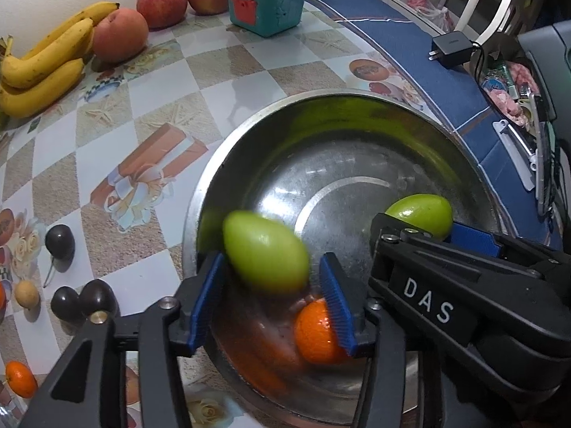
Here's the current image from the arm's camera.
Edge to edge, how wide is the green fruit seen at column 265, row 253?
1.9 inches

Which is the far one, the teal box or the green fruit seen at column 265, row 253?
the teal box

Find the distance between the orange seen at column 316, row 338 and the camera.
4.0 inches

